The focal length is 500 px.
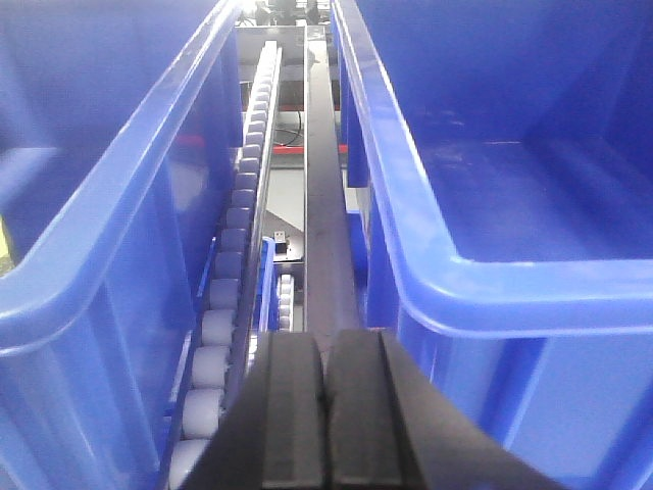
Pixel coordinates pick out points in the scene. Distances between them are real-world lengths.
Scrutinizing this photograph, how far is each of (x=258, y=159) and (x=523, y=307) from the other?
49.8 cm

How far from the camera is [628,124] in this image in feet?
1.836

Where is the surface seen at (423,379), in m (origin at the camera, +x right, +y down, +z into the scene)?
(0.018, 0.027, 0.091)

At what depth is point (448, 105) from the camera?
584 mm

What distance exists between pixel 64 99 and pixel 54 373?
1.602 ft

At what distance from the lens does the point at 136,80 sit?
561 mm

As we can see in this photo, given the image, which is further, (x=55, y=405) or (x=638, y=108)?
(x=638, y=108)

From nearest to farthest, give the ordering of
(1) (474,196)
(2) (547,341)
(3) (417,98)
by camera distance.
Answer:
(2) (547,341) → (1) (474,196) → (3) (417,98)

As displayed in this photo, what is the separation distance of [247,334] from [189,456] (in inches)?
4.09

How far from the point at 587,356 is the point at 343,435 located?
0.115 m

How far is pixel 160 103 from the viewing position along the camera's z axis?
26.1 cm

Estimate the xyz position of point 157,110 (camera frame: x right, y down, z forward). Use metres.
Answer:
(-0.084, -0.058, 0.252)

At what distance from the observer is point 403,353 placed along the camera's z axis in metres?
0.099

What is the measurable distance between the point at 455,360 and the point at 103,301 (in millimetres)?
130

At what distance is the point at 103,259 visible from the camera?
170mm

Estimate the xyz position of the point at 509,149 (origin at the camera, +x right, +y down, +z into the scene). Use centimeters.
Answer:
(22.0, -9.4, 60.7)

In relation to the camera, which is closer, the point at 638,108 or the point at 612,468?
the point at 612,468

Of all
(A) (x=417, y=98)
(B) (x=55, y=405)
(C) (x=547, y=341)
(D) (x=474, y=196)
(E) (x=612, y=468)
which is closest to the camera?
(C) (x=547, y=341)

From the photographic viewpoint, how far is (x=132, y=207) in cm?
19.6

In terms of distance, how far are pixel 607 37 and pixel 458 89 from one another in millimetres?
160

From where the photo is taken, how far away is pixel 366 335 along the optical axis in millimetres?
106

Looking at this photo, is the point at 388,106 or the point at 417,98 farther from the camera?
the point at 417,98

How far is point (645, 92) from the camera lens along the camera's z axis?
53.3 cm
